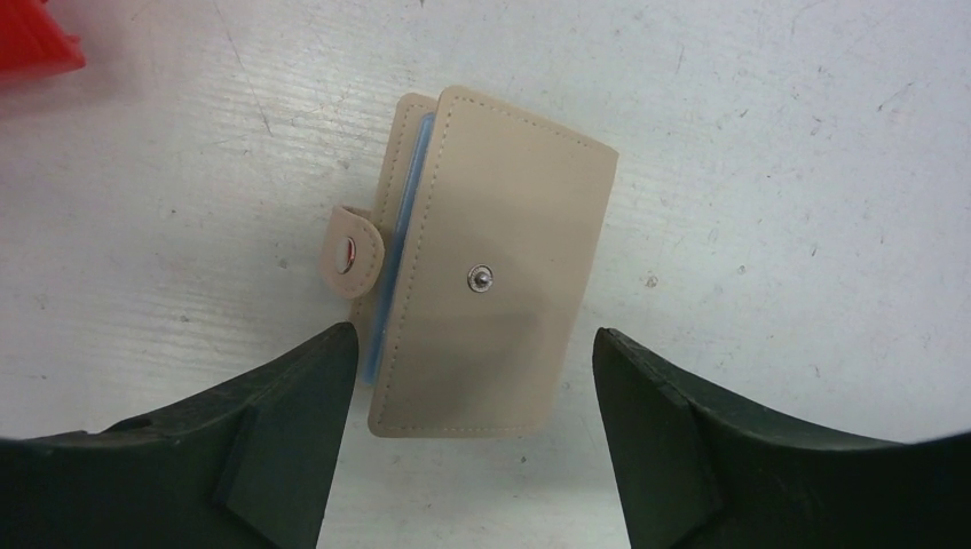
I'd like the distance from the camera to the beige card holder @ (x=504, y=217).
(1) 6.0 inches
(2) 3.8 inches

(1)

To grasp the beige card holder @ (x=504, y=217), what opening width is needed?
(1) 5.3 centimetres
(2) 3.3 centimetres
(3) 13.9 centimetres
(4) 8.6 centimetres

(4)

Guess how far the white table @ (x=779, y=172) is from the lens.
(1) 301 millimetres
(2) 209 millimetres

(2)

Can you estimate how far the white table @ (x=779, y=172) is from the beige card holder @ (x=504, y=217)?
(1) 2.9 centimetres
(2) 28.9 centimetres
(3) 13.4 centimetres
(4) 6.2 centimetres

(3)

